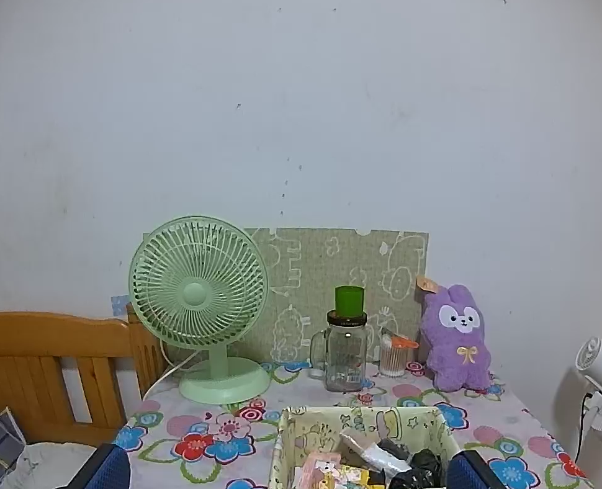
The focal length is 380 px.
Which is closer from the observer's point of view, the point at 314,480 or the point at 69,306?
the point at 314,480

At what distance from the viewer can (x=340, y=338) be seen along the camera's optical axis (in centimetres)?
65.7

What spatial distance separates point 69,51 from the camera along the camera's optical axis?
28.18 inches

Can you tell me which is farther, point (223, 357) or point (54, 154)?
point (54, 154)

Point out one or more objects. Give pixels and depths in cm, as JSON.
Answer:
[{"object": "purple plush rabbit", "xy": [459, 339], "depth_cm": 67.4}]

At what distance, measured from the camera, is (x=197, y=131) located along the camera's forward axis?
0.75 m

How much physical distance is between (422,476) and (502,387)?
1.463 feet

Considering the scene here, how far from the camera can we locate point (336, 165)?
0.76 meters

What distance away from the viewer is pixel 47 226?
76.0cm

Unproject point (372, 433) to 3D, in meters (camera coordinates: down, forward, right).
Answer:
(0.225, 0.418, 0.090)

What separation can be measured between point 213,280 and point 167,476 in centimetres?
28.6

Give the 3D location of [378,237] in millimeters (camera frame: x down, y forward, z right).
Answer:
(-18, 782, 160)

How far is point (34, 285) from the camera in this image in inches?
30.36

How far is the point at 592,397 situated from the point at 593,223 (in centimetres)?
43.2

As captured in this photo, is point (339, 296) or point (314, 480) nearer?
point (314, 480)

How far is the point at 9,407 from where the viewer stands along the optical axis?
30.34 inches

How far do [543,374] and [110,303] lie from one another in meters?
1.09

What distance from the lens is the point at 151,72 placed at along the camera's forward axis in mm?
732
